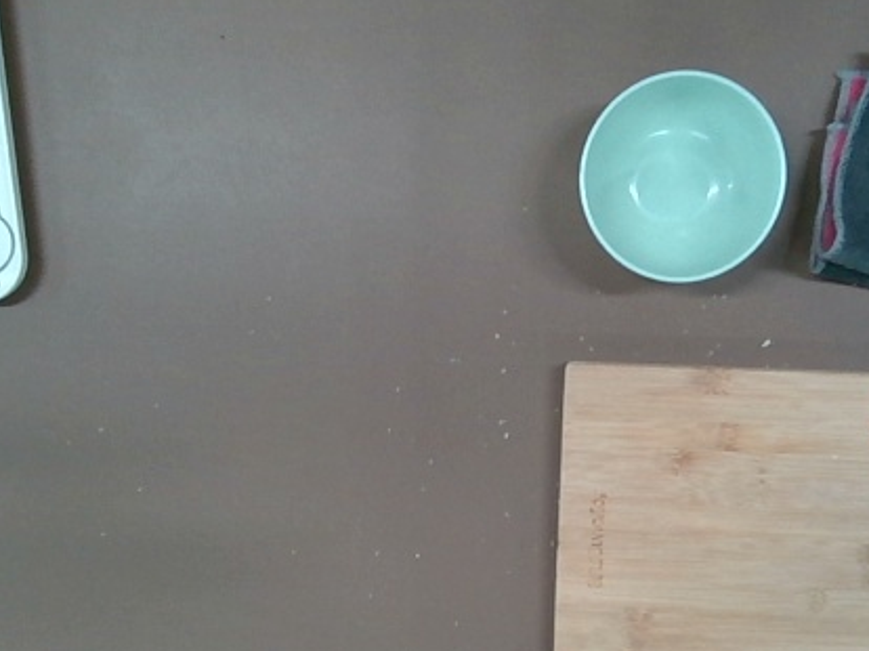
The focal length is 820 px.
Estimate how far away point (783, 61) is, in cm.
50.9
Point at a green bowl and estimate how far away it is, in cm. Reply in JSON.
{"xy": [681, 158], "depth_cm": 50.7}
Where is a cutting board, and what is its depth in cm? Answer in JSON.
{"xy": [733, 507], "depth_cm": 54.6}
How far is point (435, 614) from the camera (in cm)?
58.8
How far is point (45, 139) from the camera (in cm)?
54.3
